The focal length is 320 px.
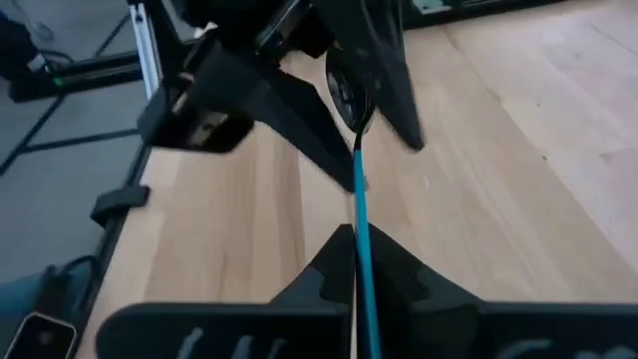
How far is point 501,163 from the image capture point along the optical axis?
0.309 metres

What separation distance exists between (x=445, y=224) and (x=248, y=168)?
21.5 cm

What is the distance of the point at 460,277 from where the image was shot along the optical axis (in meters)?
0.243

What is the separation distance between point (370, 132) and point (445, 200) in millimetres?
121

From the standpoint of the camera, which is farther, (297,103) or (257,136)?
(257,136)

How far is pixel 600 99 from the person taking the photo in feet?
1.132

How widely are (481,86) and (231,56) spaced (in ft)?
1.170

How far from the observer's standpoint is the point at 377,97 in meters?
0.115

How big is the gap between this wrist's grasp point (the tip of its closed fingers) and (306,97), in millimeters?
65

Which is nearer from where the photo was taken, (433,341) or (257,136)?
(433,341)

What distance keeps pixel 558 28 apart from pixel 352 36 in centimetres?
49.6

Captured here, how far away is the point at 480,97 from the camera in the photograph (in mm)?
380

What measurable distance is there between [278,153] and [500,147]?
236 mm

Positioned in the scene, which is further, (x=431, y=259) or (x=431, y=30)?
(x=431, y=30)

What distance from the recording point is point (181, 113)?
0.154 meters

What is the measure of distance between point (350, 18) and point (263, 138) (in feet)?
0.968

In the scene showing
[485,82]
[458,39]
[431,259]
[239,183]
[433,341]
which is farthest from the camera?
[458,39]

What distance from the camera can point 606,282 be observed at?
0.732 feet

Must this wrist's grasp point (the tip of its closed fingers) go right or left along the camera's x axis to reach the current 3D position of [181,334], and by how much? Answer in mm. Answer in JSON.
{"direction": "left", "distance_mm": 26}

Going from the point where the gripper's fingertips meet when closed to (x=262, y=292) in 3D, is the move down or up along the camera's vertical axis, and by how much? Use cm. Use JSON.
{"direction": "down", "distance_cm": 7.3}

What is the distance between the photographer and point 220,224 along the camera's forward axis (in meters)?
0.316

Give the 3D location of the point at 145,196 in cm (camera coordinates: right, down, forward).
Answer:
(-19.4, 1.9, 35.3)

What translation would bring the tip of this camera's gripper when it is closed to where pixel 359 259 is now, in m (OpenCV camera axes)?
(0.000, 0.002, -0.025)

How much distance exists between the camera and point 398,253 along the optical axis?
7.9 cm

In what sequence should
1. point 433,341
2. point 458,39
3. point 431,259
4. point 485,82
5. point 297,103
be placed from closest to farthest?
point 433,341 < point 297,103 < point 431,259 < point 485,82 < point 458,39

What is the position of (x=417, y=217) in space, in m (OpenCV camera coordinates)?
(0.085, 0.033, 0.285)

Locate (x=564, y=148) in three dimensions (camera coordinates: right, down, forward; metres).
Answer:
(0.236, -0.031, 0.309)
